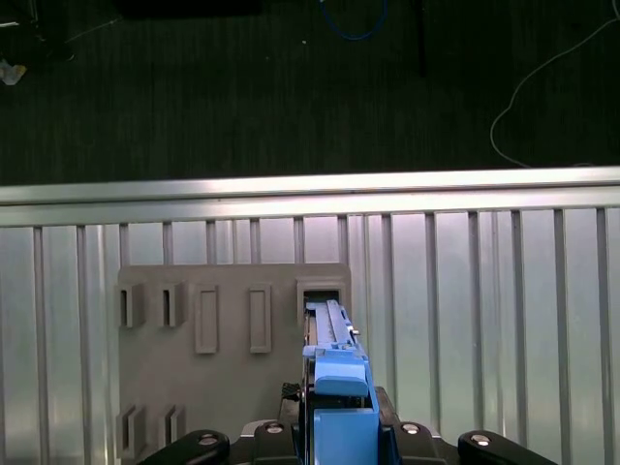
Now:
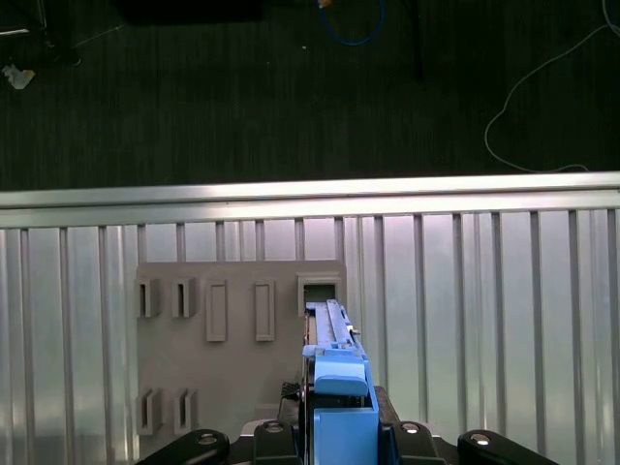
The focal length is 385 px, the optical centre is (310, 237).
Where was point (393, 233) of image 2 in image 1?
[402, 233]
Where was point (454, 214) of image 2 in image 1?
[470, 212]
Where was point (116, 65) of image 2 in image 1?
[111, 60]
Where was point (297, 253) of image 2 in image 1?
[297, 255]
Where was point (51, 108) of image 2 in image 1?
[44, 105]
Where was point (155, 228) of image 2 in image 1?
[139, 227]
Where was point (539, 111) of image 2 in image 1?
[546, 108]
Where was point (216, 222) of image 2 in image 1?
[207, 221]
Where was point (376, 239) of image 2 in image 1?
[383, 240]
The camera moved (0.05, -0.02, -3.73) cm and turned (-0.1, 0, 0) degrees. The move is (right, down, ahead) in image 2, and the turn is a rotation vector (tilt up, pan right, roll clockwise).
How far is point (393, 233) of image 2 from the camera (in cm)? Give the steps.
Same point in image 1: (402, 233)
Lens distortion: small
With the camera's turn undone = (402, 233) rotated by (0.1, 0, 0) degrees = (402, 232)
Disparity in x = 402 - 393 = 9 px, too small to triangulate
Depth: about 38.7 cm
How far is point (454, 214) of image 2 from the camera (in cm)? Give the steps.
Same point in image 1: (470, 212)
Lens distortion: small
With the camera's turn undone = (470, 212) rotated by (0.1, 0, 0) degrees = (470, 211)
Disparity in x = 470 - 454 = 16 px
Pixels from centre = 470 - 310 = 160 px
Depth = (focal length * move right - pixels from centre * move ahead) / disparity = (385 * 0.05 - 160 * (-3.73)) / 16 = (19.25 - (-596.8)) / 16 = 616.05 / 16 = 38.5 cm
